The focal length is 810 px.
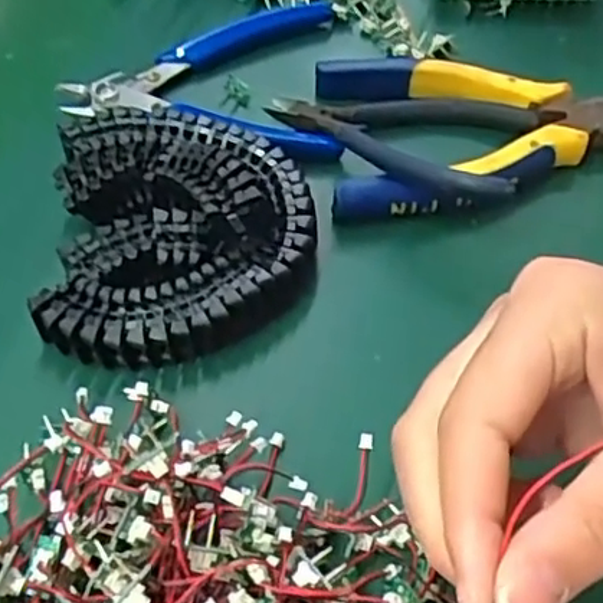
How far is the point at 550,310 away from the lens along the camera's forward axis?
0.192 m

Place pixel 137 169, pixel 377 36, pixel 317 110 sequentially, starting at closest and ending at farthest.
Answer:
1. pixel 137 169
2. pixel 317 110
3. pixel 377 36

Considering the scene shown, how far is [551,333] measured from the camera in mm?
189

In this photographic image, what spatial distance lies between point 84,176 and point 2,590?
0.159 meters

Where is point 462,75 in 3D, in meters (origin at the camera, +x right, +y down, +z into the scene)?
(0.073, -0.102, 0.361)

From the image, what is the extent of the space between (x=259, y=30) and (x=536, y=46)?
140mm

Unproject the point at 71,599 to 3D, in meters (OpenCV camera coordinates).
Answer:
(-0.061, 0.079, 0.216)

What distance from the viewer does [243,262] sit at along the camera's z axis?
29.8cm

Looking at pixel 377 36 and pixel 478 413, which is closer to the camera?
pixel 478 413

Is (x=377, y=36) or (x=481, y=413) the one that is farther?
(x=377, y=36)

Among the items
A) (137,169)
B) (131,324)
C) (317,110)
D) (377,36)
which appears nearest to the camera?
(131,324)

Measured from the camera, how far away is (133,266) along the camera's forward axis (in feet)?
0.966

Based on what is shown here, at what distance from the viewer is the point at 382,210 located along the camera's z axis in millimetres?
329

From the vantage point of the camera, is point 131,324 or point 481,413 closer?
point 481,413

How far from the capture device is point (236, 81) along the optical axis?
37.7cm

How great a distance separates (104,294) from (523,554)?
6.81 inches

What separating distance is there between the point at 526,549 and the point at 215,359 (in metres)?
0.152

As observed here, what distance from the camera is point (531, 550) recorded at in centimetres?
17.2

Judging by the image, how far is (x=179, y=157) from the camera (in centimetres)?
31.2

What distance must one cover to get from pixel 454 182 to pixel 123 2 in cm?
22.4

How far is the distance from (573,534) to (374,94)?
0.252 metres

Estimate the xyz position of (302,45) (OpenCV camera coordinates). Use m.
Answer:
(0.001, -0.128, 0.405)

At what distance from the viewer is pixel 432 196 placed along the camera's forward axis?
32.4cm
